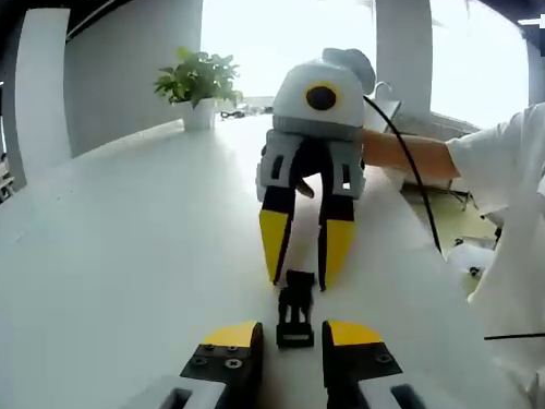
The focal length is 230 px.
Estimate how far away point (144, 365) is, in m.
0.089
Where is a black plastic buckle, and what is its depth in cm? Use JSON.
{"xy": [294, 333], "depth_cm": 11.2}
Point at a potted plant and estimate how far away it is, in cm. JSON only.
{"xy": [193, 85], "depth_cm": 72.2}
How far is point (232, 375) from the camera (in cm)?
6.4
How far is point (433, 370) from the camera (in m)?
0.087
